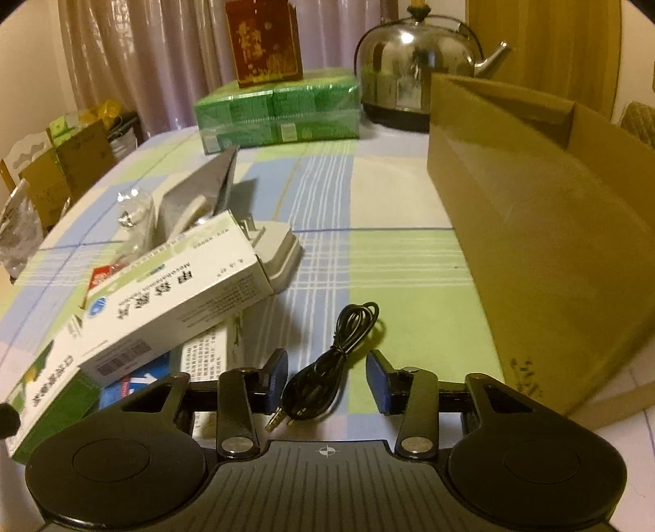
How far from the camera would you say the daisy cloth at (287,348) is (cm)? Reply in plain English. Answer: I can't see the daisy cloth here.
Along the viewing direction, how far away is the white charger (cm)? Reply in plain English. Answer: I'd estimate 21.9 cm.
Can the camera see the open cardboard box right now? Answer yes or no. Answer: Yes.
